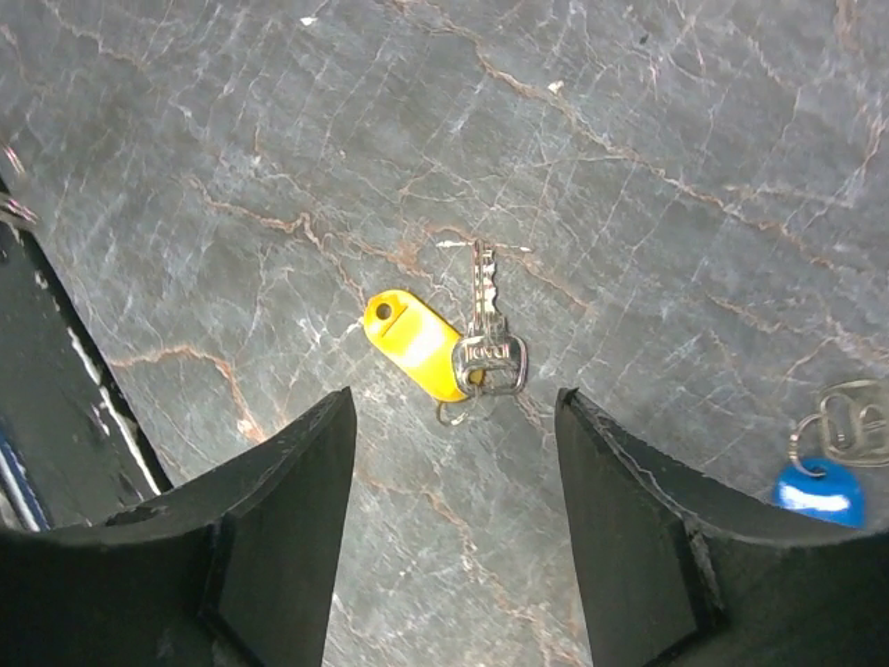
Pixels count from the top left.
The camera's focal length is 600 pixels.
Prompt: Suppose a robot labels objects in order along a horizontal pass, and the yellow-tagged key at (409, 332) gets an earlier label than the blue key at (825, 496). Did it start at the left or right?
Response: left

Prompt: If the items were numbered upward starting from the bottom of the picture, which of the yellow-tagged key at (409, 332) or the blue key at (825, 496) gets the smaller number?
Response: the blue key

Prompt: Ranking the objects by how close they appear to the image's bottom edge, closest first, does the blue key at (825, 496) rank above the yellow-tagged key at (409, 332)?
Response: yes

Prompt: Suppose a hand passes sideways just in front of the lens, blocking the blue key at (825, 496) earlier than the yellow-tagged key at (409, 332). From which side, left or right, did it enter?
Response: right

